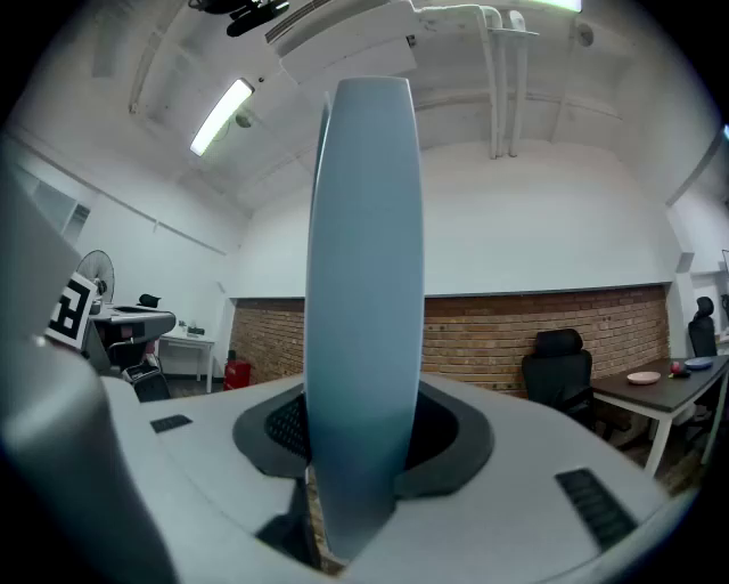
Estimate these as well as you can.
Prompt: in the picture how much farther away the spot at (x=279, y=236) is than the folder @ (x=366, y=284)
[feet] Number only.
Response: 6.9

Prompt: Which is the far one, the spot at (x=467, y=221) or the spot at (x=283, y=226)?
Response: spot at (x=283, y=226)

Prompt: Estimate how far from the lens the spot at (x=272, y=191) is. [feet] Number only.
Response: 7.8

